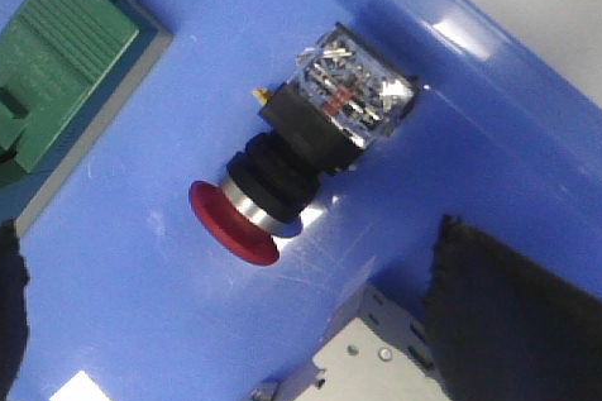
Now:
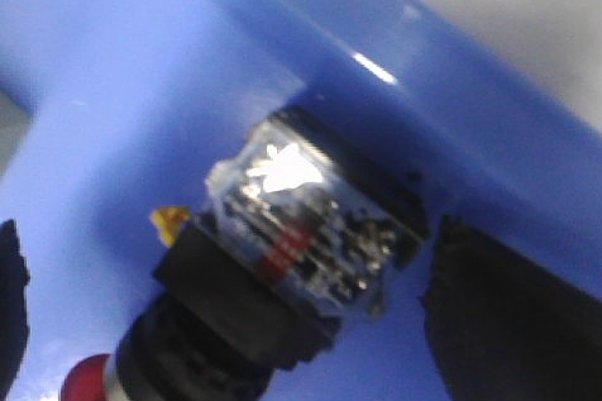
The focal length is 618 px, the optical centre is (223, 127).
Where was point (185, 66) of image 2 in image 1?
[275, 6]
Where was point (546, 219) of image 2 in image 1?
[482, 81]
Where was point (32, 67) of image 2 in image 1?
[175, 3]
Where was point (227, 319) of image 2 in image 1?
[301, 139]
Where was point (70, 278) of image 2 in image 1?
[186, 142]
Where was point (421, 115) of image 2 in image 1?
[419, 24]
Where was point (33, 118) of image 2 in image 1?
[172, 36]
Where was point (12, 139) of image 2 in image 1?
[159, 47]
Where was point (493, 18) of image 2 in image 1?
out of view
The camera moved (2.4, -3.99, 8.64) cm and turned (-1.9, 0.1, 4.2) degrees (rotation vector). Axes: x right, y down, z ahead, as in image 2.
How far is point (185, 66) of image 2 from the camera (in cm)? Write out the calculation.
In image 1: (275, 6)
Lens distortion: small
Without the rotation = (275, 6) rotated by (1.9, -0.1, -4.2) degrees = (264, -19)
Disparity in y = -19 - 66 = -85 px
Pixels from centre = -19 - 127 = -146 px
Depth = (focal length · move down - pixels from centre · move ahead) / disparity = (618 · (-3.99) - (-146) · 8.64) / (-85) = (-2465.82 - (-1261.44)) / (-85) = -1204.38 / (-85) = 14.2 cm
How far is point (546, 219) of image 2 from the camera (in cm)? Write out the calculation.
In image 1: (482, 81)
Lens distortion: small
Without the rotation = (482, 81) rotated by (1.9, -0.1, -4.2) degrees = (477, 42)
Disparity in y = 42 - 219 = -177 px
Pixels from centre = 42 - 127 = -85 px
Depth = (focal length · move down - pixels from centre · move ahead) / disparity = (618 · (-3.99) - (-85) · 8.64) / (-177) = (-2465.82 - (-734.4)) / (-177) = -1731.42 / (-177) = 9.8 cm
